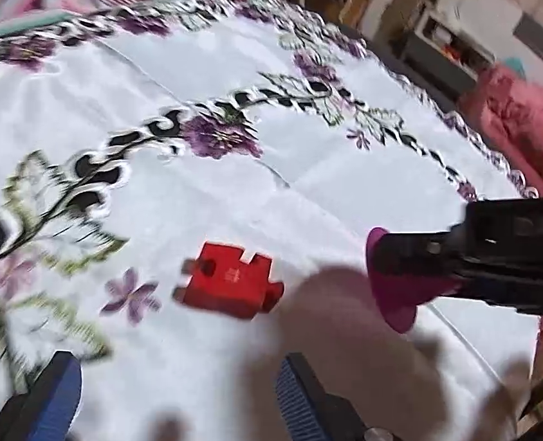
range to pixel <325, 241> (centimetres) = 25.8
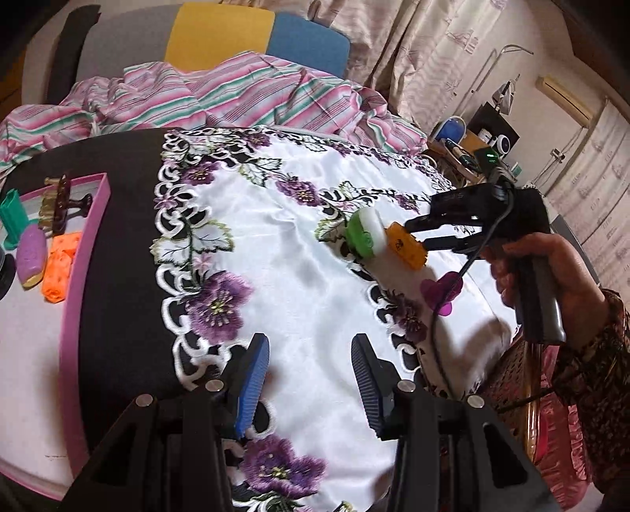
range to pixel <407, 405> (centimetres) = 6.6
